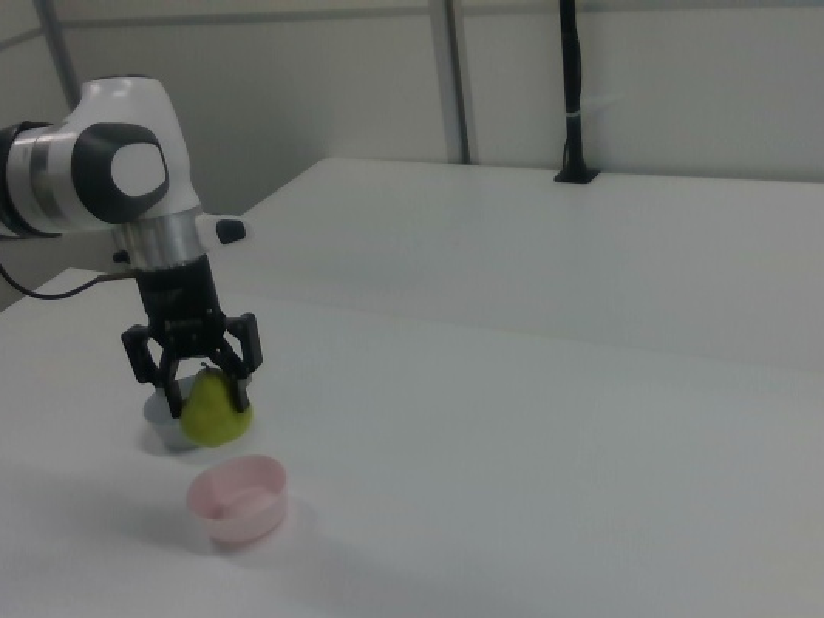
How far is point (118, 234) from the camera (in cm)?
93.1
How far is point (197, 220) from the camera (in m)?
0.937
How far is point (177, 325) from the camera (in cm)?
98.3
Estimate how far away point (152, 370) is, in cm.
102.4
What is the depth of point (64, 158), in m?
0.805
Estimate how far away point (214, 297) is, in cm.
97.7
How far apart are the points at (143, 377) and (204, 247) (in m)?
0.167
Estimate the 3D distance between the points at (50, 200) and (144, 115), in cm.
12.6
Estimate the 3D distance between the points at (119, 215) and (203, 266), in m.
0.134
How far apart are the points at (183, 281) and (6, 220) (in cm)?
17.0
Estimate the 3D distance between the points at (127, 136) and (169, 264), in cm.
14.4
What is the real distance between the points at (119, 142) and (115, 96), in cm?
6.5
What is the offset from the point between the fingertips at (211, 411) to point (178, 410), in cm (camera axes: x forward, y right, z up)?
0.0, -3.6, 0.2
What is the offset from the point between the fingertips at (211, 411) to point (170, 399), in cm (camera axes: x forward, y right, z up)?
-1.1, -4.1, 1.4
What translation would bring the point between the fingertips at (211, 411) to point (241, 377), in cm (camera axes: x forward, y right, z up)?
-2.9, 4.0, 3.8
